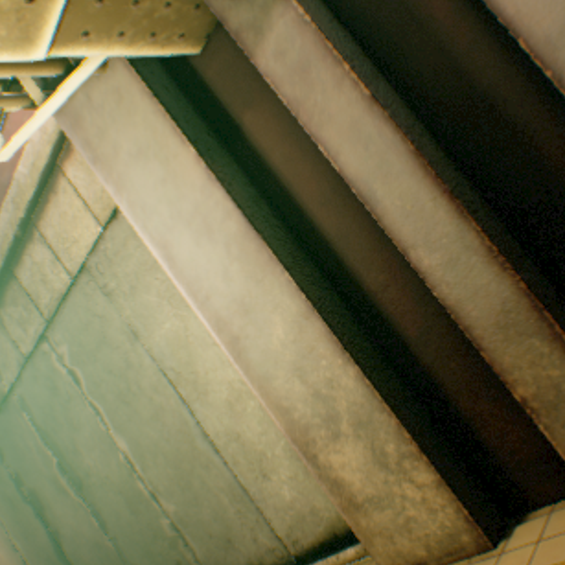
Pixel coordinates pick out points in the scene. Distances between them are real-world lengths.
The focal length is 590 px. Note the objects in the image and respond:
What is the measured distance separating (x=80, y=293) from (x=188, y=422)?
2358 mm

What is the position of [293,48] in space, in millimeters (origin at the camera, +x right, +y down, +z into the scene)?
(93, -1617, 4072)

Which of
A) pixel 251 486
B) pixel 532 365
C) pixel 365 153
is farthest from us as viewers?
pixel 251 486

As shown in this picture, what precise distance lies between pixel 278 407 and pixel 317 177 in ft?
6.85

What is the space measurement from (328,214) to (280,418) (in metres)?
1.93

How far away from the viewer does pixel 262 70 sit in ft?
14.1

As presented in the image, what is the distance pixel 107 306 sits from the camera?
8.09m

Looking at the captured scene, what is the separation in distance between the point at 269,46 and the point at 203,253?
190cm

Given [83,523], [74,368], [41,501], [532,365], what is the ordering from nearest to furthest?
[532,365] → [74,368] → [83,523] → [41,501]

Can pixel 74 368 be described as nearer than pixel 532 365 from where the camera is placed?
No

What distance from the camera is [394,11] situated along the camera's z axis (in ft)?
12.8

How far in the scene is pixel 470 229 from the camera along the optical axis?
12.0 ft

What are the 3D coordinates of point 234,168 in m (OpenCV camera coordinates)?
(-0.39, -0.98, 5.12)

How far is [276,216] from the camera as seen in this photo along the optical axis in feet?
16.7

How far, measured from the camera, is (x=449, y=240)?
3780 millimetres

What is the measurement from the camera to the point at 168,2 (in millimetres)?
4327

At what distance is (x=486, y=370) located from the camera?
170 inches

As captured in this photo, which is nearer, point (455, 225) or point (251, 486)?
point (455, 225)

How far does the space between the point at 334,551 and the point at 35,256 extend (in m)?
5.68

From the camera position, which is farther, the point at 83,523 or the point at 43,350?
the point at 83,523

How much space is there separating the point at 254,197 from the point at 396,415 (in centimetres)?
215

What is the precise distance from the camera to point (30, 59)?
3.98 metres

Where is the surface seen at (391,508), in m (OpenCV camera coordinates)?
(0.93, 1.89, 4.87)
